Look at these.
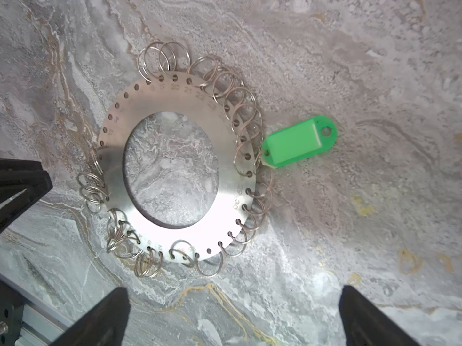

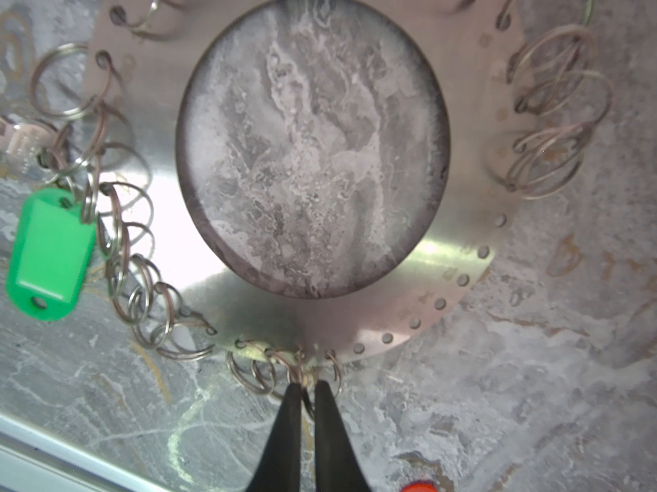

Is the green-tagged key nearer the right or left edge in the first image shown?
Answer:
right
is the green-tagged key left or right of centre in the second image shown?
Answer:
left
